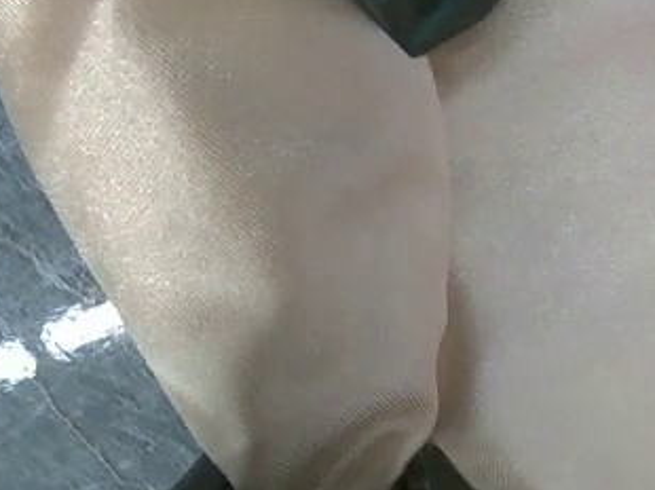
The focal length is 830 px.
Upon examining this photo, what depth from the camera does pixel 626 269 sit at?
145mm

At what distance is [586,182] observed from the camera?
0.462 ft

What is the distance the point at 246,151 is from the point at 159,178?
0.011 m

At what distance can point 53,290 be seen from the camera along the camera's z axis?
141mm

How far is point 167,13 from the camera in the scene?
10.0cm

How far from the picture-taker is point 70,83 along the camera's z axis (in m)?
0.104

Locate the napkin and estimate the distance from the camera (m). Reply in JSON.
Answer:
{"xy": [298, 243], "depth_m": 0.108}

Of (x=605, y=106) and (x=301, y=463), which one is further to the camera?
(x=605, y=106)

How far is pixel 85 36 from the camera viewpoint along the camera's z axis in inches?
4.05

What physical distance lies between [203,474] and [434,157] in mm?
57

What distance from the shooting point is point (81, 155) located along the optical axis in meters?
0.106

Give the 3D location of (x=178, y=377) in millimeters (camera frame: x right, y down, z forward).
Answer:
(-20, 18, 109)

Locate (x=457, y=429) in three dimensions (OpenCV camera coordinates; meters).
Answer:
(0.024, 0.035, 0.153)

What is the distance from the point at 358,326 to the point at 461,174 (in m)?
0.039

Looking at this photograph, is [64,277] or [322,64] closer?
[322,64]

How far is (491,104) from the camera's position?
0.136m

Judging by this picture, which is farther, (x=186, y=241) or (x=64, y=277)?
(x=64, y=277)

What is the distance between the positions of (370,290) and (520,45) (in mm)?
49
